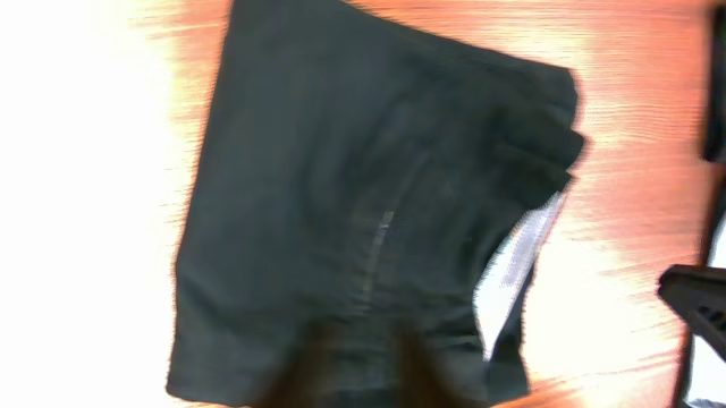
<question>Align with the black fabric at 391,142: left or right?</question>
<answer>right</answer>
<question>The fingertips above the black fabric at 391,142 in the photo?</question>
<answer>no</answer>
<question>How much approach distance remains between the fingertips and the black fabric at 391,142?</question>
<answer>18.9 cm</answer>
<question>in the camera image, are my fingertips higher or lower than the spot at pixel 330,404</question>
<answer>higher</answer>
